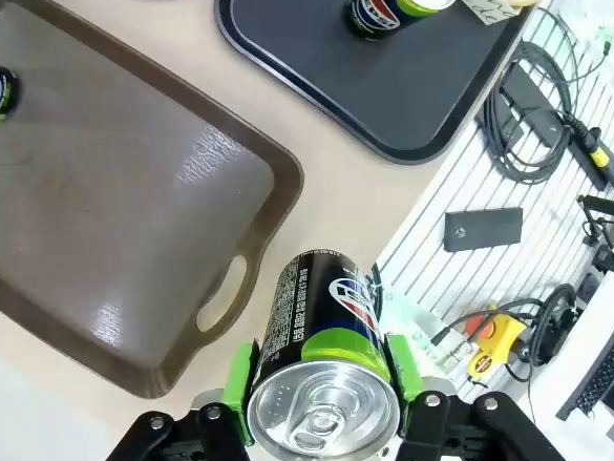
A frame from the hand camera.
(1) How much distance separates the camera from the spot at pixel x=248, y=306?
Solution: 36.4 cm.
(2) For this image, determine the depth of the spot at pixel x=475, y=17.
Solution: 33.7 cm.
(3) how far is the spot at pixel x=65, y=432 from the spot at pixel x=556, y=235 in real life
Solution: 86.4 cm.
